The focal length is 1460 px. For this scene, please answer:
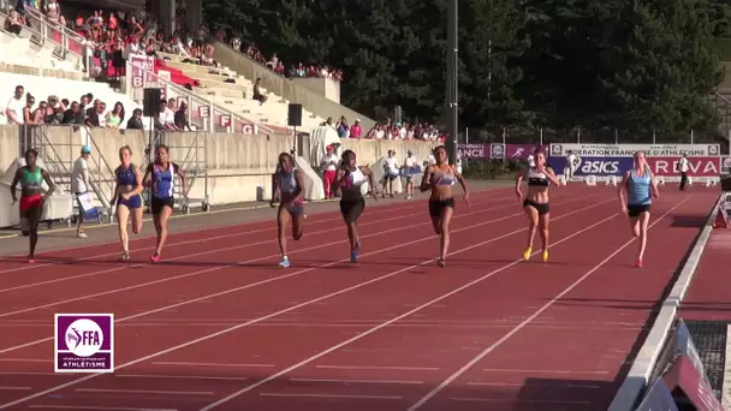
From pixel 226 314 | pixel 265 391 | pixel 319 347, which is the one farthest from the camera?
pixel 226 314

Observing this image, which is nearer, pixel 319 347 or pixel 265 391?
pixel 265 391

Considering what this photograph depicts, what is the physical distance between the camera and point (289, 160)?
21.7 metres

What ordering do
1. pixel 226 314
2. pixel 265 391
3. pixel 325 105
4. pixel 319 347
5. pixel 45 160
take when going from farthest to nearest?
pixel 325 105 → pixel 45 160 → pixel 226 314 → pixel 319 347 → pixel 265 391

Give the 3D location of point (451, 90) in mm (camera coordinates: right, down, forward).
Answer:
(3095, -4134, 52719)

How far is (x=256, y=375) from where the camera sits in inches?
456

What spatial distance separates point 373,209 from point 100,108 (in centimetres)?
966

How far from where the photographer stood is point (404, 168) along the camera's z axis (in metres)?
50.2

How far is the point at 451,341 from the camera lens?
13641 millimetres

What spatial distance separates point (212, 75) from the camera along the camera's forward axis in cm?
5294

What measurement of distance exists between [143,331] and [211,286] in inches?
182

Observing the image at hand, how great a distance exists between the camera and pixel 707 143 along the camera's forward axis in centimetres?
7394

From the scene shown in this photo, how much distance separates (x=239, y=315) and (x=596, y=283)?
592 centimetres

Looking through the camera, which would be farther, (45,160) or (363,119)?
(363,119)

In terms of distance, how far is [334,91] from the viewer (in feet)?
219

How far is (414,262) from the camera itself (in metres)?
22.8

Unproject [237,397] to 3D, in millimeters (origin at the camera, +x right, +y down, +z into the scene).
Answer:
(-925, 1385, 10578)

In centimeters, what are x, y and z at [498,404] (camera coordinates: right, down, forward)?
(95, 142, 1045)

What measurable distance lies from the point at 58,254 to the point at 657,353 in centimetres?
1408

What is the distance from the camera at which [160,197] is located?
22.5 metres

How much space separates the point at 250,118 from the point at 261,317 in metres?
33.4

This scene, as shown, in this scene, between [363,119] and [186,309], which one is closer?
[186,309]

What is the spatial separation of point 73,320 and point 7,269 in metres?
11.1
